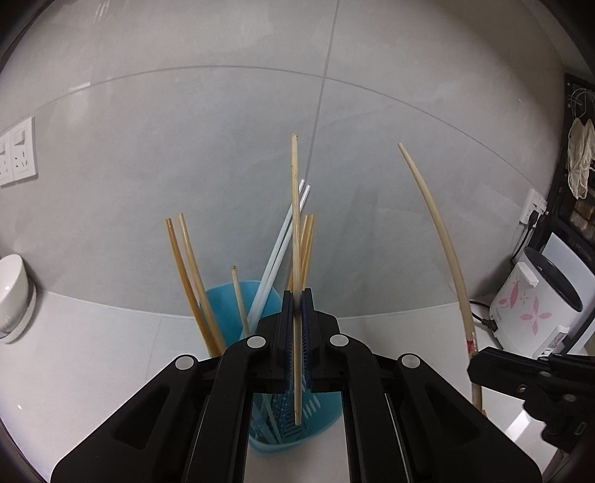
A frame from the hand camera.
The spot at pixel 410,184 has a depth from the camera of 25.3 centimeters.
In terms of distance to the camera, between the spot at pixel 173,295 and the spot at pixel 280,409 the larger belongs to the spot at pixel 173,295.
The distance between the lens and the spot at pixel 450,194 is 26.9 centimeters.
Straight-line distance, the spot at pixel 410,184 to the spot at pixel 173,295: 35.7 centimeters.
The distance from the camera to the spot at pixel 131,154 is 18.3 centimeters.
